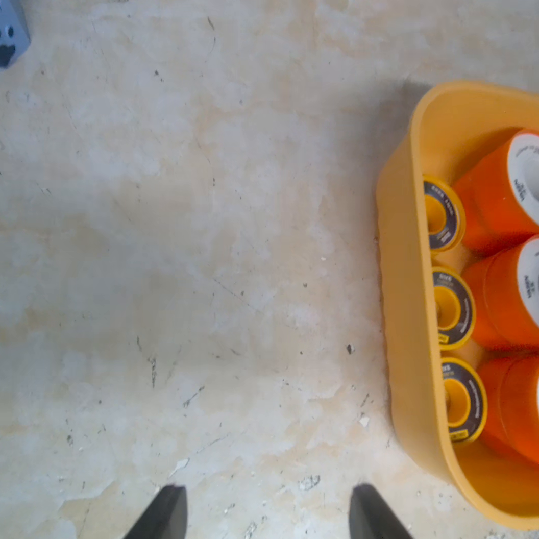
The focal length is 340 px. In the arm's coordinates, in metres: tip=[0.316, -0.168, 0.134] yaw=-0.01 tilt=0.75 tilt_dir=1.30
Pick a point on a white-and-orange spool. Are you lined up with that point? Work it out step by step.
White-and-orange spool: pixel (515, 192)
Where the gripper would land, going straight down: (228, 446)
Gap right in the picture ≈ 0.180 m
Gap up in the picture ≈ 0.150 m
Picture right, in the arm's axes = (cos(yaw), sin(yaw)) = (cos(-0.01), sin(-0.01)) = (1.000, -0.010)
Picture up, in the arm's axes = (-sin(yaw), cos(yaw)) = (0.010, 1.000)
Move = gap right × picture right + gap up × picture up = 0.180 × (1.000, -0.010) + 0.150 × (0.010, 1.000) = (0.181, 0.148) m
Target = tip + move = (0.316, -0.168) + (0.181, 0.148) = (0.497, -0.020) m
Length of the move = √(0.181² + 0.148²) = 0.234 m
Lined up (within 0.02 m)? 0.234 ≥ 0.02, so no
